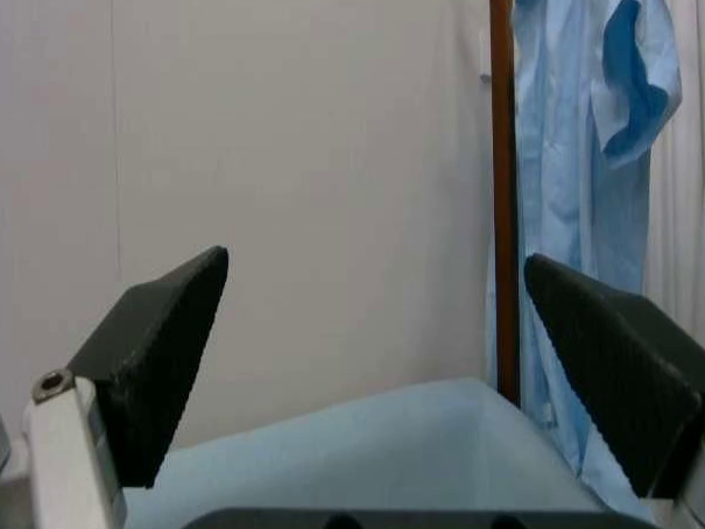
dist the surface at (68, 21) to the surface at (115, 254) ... 23.1 centimetres.
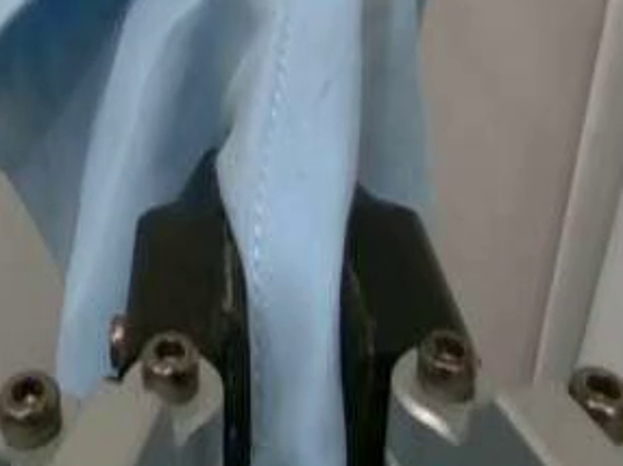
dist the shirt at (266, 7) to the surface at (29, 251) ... 35.3 centimetres.
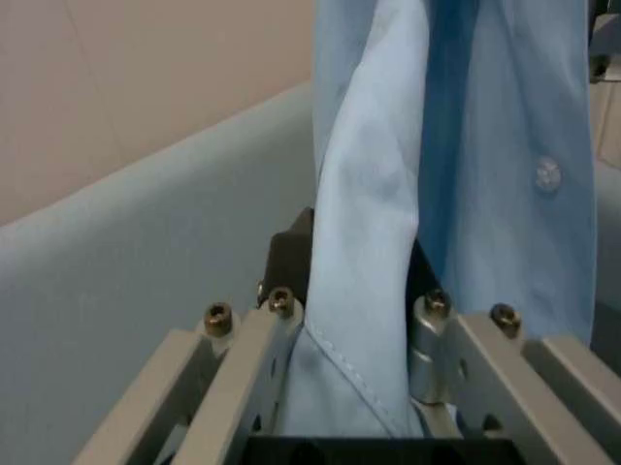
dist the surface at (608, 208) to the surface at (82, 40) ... 83.4 centimetres.
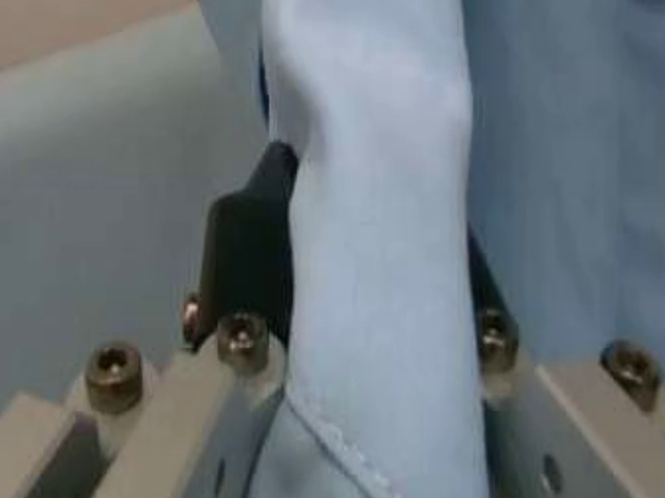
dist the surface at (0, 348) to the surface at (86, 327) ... 8.0 centimetres.
